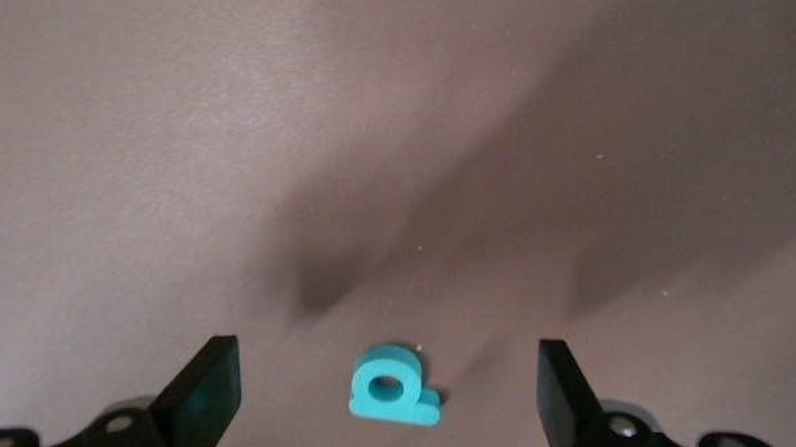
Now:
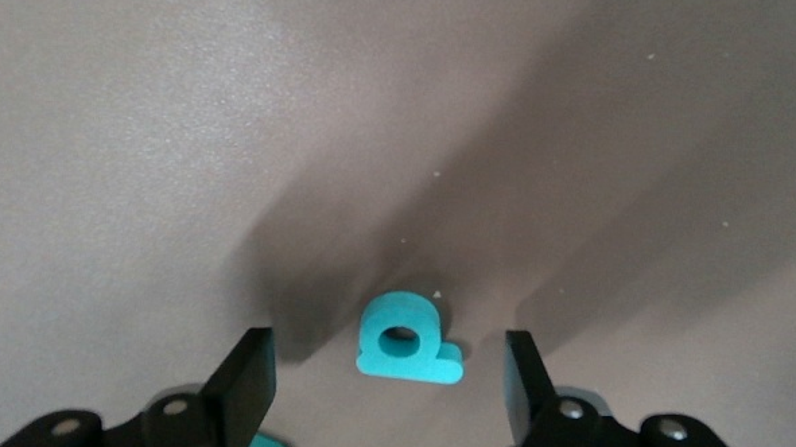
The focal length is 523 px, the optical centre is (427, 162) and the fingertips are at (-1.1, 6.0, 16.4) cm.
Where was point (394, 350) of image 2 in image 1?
[381, 395]
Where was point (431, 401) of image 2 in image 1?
[411, 442]
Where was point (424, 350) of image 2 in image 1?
[407, 396]
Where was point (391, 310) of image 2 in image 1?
[379, 360]
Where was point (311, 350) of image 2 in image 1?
[310, 392]
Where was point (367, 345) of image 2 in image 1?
[358, 390]
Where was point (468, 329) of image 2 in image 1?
[446, 375]
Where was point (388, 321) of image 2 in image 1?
[377, 370]
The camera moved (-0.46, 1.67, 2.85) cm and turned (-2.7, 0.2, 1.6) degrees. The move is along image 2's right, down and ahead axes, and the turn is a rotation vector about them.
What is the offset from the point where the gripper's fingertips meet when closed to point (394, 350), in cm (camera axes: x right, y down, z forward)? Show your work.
Same point in image 1: (381, 395)
Lens distortion: small, but there's too little parallax to triangulate reliably
Depth ≈ 15.4 cm
Right of the camera = (x - centre x) · depth / focal length = (394 - 427) · 15.4 / 523 = -1.0 cm
Down from the camera = (y - centre y) · depth / focal length = (350 - 162) · 15.4 / 523 = 5.5 cm
Offset = (right, down, depth) - fingertips = (-1.0, 5.5, 15.4) - (-1.1, 6.0, 16.4) = (0.1, -0.5, -1.0) cm
Would closing now pinch that exact spot? yes
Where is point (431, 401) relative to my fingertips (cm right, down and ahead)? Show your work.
Same point in image 1: (411, 442)
Lens distortion: small, but there's too little parallax to triangulate reliably
Depth ≈ 16.6 cm
Right of the camera = (x - centre x) · depth / focal length = (431 - 427) · 16.6 / 523 = 0.1 cm
Down from the camera = (y - centre y) · depth / focal length = (401 - 162) · 16.6 / 523 = 7.6 cm
Offset = (right, down, depth) - fingertips = (0.1, 7.6, 16.6) - (-1.1, 6.0, 16.4) = (1.2, 1.6, 0.2) cm
Would closing now pinch that exact spot? maybe
